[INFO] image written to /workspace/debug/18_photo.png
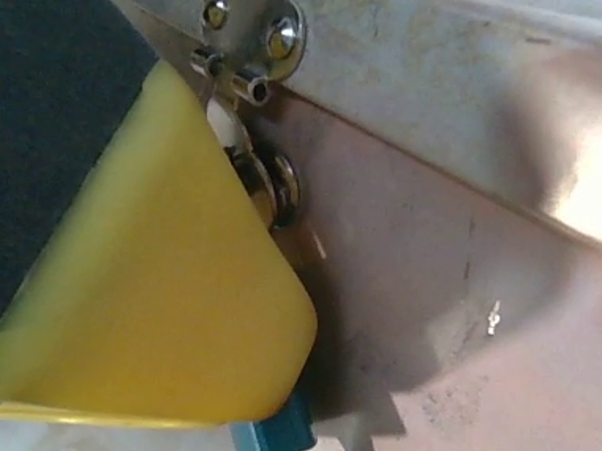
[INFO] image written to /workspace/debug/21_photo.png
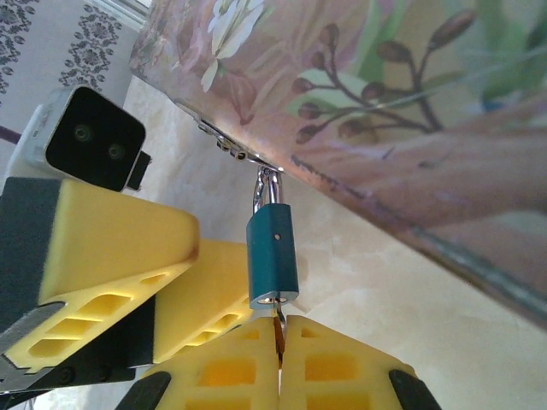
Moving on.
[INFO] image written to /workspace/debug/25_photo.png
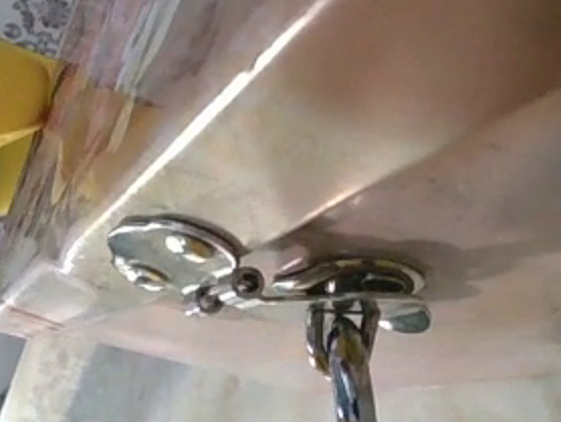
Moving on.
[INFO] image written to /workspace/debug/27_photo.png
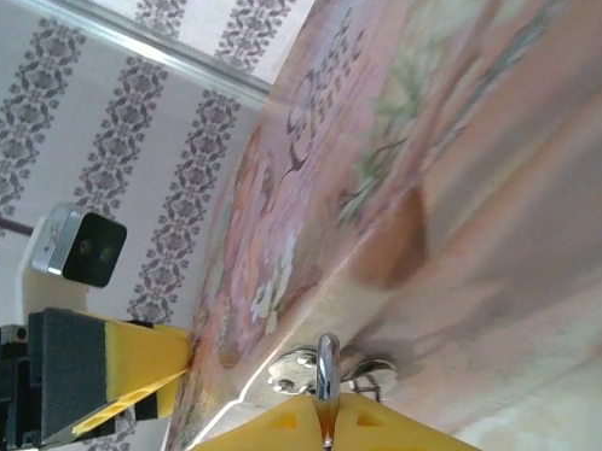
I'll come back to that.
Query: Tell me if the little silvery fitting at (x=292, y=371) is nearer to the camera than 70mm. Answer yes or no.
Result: no
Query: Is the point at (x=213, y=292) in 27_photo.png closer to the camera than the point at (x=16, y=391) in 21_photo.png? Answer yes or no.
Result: no
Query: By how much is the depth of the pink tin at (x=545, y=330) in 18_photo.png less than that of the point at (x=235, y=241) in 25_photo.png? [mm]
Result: 31mm
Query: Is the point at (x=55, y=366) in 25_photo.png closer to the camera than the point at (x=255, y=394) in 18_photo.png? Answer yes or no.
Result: no
